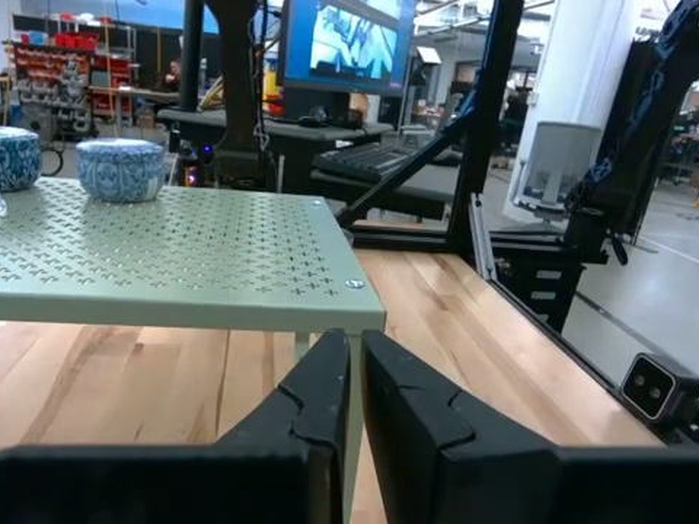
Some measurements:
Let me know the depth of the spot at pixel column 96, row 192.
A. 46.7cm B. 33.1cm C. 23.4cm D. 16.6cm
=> B. 33.1cm
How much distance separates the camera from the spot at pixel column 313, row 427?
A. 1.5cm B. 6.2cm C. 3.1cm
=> B. 6.2cm
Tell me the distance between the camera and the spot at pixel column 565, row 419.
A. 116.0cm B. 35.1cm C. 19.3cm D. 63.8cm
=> B. 35.1cm
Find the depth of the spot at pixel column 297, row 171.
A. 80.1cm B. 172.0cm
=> A. 80.1cm
